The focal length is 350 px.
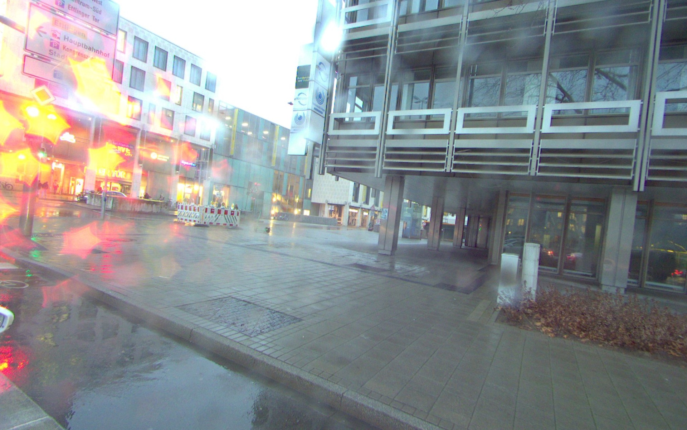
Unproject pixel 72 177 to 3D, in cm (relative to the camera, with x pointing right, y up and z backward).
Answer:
(-3806, 635, -4923)

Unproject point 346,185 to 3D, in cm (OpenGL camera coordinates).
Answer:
(42, 794, -7525)

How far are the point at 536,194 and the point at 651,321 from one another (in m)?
8.94

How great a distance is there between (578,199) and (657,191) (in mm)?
2853

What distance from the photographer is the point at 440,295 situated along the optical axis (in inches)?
297

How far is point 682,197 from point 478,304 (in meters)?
9.59

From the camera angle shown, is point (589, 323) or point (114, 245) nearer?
point (589, 323)

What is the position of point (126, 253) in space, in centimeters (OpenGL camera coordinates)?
(-525, -67, -849)

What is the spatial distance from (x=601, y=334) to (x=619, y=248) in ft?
21.8

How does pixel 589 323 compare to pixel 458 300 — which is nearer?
pixel 589 323

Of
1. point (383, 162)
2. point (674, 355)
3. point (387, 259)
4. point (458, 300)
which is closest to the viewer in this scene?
point (674, 355)

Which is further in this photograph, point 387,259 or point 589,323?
point 387,259

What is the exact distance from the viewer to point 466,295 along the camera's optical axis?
316 inches

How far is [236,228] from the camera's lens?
20.5 meters

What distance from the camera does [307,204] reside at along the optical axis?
260 feet

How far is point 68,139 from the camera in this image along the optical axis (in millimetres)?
38448

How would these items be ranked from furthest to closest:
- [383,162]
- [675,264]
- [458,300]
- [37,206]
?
[675,264] > [37,206] > [383,162] > [458,300]

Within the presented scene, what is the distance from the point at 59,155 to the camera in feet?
133

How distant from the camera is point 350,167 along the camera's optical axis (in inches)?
527

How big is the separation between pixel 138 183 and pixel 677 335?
50.8 metres

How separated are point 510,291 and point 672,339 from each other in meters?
2.57

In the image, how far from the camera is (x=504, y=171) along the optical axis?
1092 cm

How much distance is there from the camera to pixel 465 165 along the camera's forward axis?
1243 cm
